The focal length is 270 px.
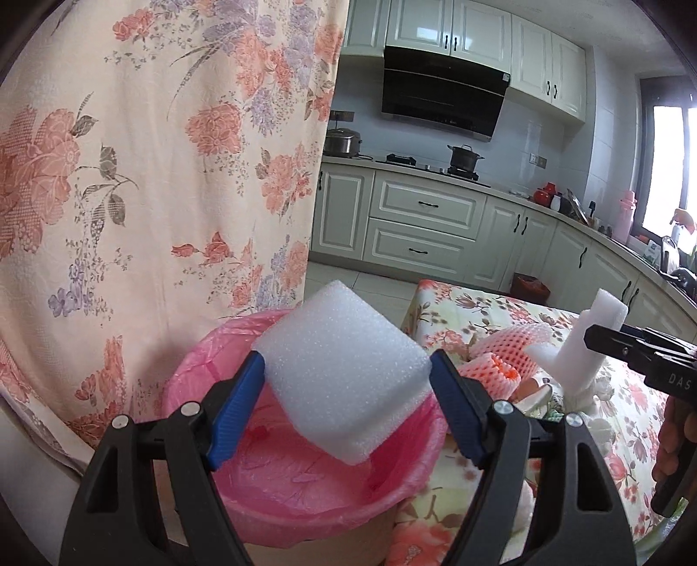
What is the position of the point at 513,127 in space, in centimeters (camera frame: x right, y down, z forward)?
(136.9, -131.2, 160.4)

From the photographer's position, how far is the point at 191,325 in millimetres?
311

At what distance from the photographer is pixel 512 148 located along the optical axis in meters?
1.689

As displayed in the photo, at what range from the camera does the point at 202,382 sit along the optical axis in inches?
9.12

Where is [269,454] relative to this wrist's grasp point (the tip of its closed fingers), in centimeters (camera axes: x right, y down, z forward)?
(-7.8, 13.7, 9.8)

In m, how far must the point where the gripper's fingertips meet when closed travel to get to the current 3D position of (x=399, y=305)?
1.535

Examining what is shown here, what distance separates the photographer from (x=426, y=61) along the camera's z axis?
131.4 cm

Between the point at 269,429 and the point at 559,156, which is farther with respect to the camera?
the point at 559,156

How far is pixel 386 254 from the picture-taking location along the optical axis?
5.987 ft

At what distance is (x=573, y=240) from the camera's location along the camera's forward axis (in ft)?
3.961

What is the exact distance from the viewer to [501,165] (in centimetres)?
177.3

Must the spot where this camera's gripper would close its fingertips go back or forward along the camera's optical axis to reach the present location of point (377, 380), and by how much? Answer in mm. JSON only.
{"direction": "back", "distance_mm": 25}

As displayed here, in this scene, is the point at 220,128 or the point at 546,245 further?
the point at 546,245

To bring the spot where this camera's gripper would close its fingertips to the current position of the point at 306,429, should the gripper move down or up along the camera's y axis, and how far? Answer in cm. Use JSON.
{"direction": "down", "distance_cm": 2.5}

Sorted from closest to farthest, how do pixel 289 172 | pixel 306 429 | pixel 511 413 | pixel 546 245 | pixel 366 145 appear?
pixel 511 413 < pixel 306 429 < pixel 289 172 < pixel 546 245 < pixel 366 145

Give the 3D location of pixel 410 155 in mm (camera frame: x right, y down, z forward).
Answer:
(508, -1049, 1919)

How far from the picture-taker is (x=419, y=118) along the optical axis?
5.639ft

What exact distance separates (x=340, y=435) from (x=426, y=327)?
35.7cm

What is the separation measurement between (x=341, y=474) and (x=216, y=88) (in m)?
0.438

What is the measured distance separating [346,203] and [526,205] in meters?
1.226

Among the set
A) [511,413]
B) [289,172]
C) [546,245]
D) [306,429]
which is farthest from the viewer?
[546,245]

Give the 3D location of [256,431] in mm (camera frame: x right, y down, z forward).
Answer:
(-96, 154, 246)

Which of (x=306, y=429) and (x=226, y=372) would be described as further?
(x=226, y=372)

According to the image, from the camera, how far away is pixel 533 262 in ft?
5.157

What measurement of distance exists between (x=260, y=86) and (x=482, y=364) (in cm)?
47.0

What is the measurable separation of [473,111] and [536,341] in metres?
1.979

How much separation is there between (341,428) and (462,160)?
6.449 feet
